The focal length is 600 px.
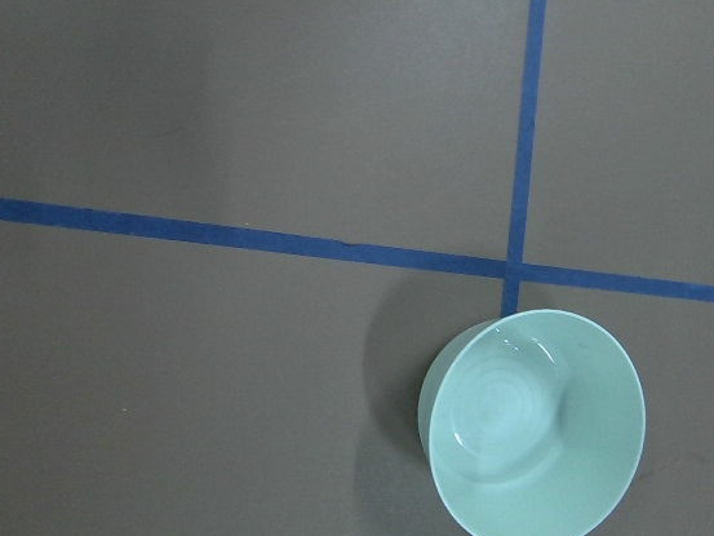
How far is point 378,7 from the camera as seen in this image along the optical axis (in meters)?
0.31

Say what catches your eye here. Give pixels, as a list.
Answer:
- water (497, 407)

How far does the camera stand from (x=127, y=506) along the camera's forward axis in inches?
11.43

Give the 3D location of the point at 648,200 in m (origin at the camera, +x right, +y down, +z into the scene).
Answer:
(0.173, -0.040, 0.354)

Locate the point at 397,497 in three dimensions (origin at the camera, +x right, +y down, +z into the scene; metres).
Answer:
(0.022, 0.124, 0.324)

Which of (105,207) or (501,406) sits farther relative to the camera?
(501,406)

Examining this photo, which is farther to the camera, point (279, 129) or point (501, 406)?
point (501, 406)

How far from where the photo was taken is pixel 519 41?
0.33 metres

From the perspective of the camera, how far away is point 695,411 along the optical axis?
0.37 meters

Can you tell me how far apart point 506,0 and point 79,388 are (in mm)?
296

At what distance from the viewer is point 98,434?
28.6cm

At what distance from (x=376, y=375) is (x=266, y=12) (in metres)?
0.19

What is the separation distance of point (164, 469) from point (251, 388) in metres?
0.06

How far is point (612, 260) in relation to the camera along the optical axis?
35.0 cm

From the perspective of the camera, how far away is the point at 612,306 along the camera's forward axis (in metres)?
0.35

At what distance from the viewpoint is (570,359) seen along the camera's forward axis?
33.0 centimetres

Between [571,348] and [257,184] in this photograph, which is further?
[571,348]

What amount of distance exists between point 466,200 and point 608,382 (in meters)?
0.12
